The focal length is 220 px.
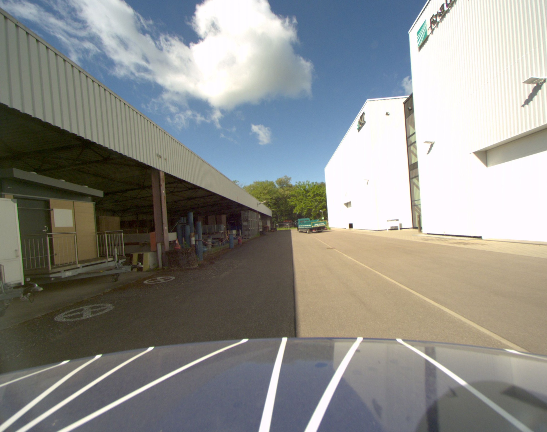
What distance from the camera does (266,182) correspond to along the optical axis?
7070 centimetres

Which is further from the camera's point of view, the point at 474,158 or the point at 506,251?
the point at 474,158

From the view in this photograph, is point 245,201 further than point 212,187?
Yes

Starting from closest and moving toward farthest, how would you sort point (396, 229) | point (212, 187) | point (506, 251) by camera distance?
1. point (506, 251)
2. point (212, 187)
3. point (396, 229)

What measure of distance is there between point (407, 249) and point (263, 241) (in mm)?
14321

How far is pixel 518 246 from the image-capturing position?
867cm

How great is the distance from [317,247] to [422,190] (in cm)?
839

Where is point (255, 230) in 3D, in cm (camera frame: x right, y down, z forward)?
(-245, 198, 3045)

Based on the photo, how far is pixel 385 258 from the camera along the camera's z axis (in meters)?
9.13

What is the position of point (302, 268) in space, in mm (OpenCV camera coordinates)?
(1105, 1985, 8183)

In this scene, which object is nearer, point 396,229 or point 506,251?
point 506,251

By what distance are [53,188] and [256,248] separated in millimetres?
11044

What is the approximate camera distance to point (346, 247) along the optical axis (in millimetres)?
14253

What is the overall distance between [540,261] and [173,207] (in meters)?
31.8

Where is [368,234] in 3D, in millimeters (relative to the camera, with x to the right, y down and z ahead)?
(9455, 1863, 21640)

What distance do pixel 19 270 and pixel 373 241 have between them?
54.5ft

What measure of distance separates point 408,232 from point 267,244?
12902 mm

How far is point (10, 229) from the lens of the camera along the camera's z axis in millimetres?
5146

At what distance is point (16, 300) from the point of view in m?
4.24

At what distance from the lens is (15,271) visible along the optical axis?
5124 millimetres

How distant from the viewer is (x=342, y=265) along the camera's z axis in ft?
28.4

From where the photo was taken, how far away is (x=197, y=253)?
10.3 m

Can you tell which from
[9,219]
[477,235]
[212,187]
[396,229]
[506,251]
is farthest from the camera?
[396,229]
